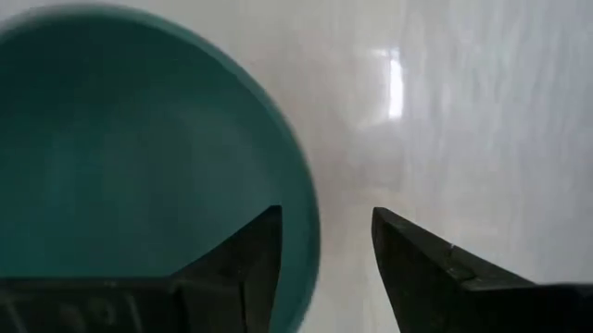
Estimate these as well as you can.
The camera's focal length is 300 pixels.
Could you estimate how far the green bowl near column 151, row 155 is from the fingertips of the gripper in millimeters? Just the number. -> 124
